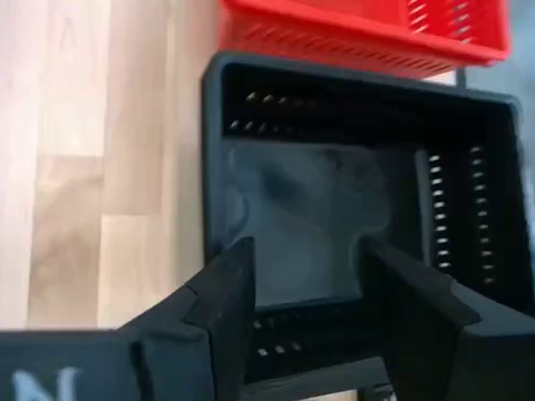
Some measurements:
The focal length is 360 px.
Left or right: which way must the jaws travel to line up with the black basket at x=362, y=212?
right
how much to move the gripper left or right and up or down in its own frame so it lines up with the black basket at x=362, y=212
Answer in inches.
right: 2.8, then down: 2.7
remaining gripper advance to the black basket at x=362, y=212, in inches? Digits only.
8.2
